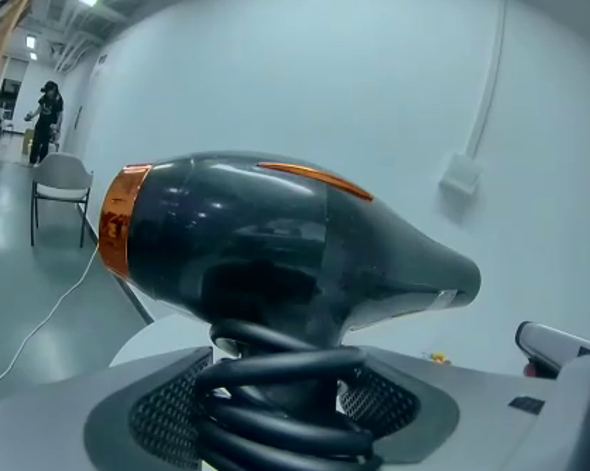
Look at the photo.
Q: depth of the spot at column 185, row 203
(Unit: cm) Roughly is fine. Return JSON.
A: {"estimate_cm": 8}
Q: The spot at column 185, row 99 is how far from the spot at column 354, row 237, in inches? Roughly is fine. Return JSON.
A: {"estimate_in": 50}
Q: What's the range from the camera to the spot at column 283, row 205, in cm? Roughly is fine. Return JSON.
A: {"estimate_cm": 8}
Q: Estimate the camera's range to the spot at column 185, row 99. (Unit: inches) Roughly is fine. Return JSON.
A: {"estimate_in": 37}
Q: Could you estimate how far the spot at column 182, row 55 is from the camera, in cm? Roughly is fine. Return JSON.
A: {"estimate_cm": 98}
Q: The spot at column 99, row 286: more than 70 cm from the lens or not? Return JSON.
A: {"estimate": true}
